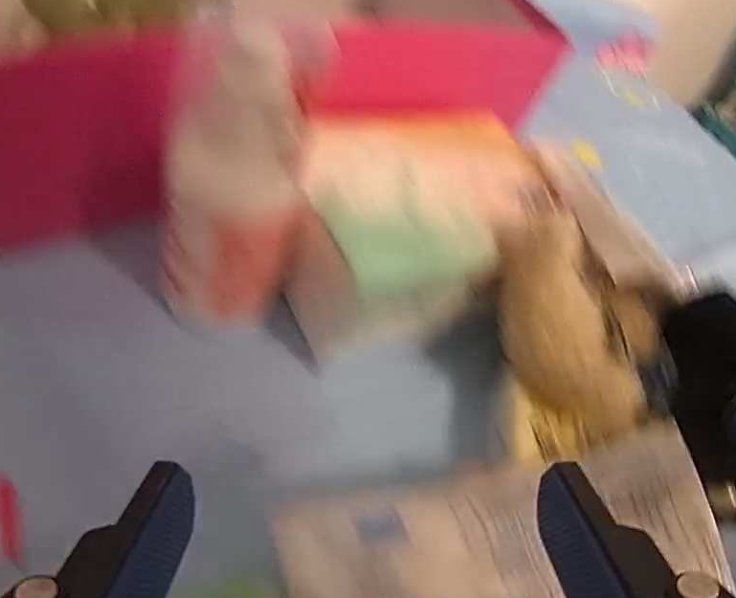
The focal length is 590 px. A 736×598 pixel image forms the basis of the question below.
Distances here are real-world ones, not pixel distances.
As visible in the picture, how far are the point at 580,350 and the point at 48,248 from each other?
0.701 ft

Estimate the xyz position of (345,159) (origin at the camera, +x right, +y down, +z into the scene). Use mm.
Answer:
(-8, -52, 214)

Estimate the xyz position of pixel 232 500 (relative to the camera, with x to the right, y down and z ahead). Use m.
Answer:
(-0.044, 0.065, 0.180)

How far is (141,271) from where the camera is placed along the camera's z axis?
22.7 cm

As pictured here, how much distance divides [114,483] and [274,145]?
11.6 cm

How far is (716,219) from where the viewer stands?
0.401 metres

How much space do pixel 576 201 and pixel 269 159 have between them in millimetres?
138

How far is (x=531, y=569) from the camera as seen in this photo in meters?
0.156

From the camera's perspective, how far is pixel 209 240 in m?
0.180

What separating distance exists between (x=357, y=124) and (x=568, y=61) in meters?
0.368

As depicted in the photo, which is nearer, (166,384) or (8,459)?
(8,459)

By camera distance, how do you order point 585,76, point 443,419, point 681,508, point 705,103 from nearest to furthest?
point 681,508 → point 443,419 → point 585,76 → point 705,103

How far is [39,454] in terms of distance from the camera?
167mm

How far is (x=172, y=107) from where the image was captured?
0.196 m

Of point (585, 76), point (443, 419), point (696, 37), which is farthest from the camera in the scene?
point (696, 37)

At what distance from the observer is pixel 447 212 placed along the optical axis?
21.2 cm

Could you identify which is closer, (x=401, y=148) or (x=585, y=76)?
(x=401, y=148)

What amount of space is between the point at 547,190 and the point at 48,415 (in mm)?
216

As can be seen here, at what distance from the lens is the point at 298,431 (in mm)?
203

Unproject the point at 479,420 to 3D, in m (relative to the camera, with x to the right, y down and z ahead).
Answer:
(0.044, 0.048, 0.227)

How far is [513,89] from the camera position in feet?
0.943

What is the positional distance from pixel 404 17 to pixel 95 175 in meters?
0.267

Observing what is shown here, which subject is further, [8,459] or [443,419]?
[443,419]
